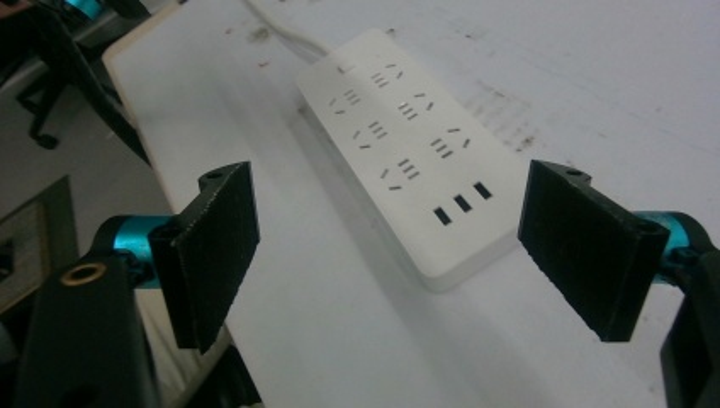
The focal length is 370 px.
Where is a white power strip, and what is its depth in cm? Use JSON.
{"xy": [438, 174], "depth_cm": 22.8}
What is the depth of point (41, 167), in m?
1.634
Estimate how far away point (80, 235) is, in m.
1.330
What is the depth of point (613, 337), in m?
0.079
